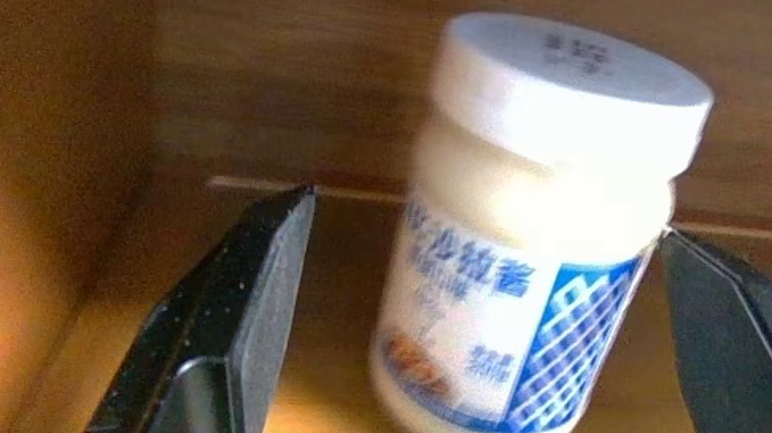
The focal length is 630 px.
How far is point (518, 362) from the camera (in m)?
0.131
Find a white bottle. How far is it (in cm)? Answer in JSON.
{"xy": [556, 138], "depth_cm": 11.3}
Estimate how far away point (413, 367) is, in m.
0.142
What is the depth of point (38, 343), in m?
0.133
